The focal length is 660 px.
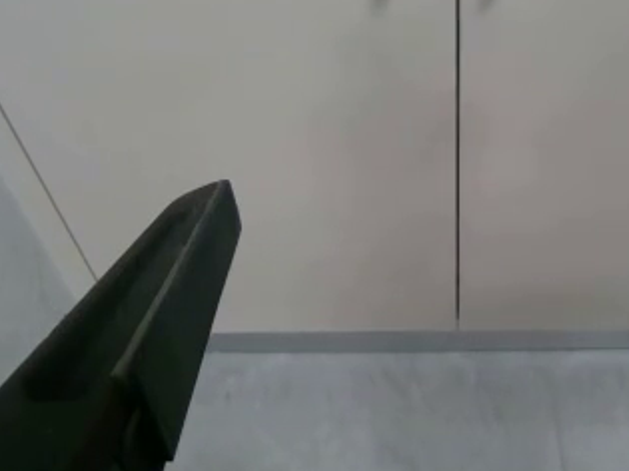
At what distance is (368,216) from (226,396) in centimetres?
36.2

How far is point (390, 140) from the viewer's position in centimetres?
56.9

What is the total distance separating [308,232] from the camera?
665 millimetres

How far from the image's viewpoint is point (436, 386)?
2.732 feet

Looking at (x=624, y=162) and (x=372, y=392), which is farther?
(x=372, y=392)

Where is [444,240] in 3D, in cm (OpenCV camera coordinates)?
(13.2, 0.5, 65.2)

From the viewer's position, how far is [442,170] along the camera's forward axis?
585 millimetres

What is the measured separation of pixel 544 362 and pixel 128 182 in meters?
0.56

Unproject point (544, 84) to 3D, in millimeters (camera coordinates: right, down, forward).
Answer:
(187, -124, 505)

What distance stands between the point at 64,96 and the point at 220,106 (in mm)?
130

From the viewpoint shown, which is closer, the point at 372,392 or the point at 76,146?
the point at 76,146

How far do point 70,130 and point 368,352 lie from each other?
47.4 centimetres

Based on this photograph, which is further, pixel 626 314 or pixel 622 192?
pixel 626 314

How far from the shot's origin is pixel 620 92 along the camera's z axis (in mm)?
500

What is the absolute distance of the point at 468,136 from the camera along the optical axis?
554mm

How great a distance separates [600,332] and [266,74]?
1.790ft

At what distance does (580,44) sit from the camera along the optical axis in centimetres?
47.5

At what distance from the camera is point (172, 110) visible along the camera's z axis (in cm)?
57.8

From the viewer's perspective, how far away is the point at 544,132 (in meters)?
0.54

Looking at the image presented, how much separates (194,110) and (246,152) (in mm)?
57

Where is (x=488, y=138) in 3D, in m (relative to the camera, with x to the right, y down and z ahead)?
(0.152, -0.086, 0.552)
